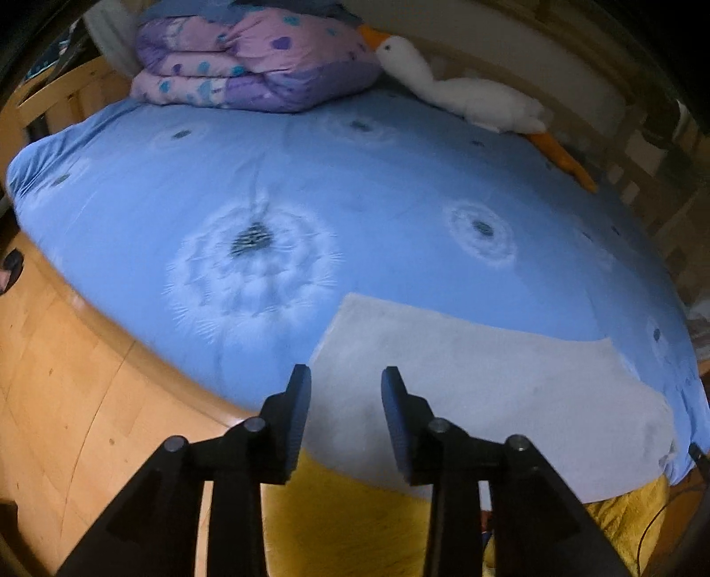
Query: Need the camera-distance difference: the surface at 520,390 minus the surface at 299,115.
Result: -26.9 cm
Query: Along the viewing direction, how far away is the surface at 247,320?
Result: 20.6 cm
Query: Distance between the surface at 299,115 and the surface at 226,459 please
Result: 61.6 cm
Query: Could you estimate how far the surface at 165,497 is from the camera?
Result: 4.5 cm
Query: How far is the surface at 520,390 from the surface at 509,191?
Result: 42.5 cm
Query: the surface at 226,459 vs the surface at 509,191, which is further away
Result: The surface at 509,191
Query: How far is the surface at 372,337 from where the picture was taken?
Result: 21.3 cm
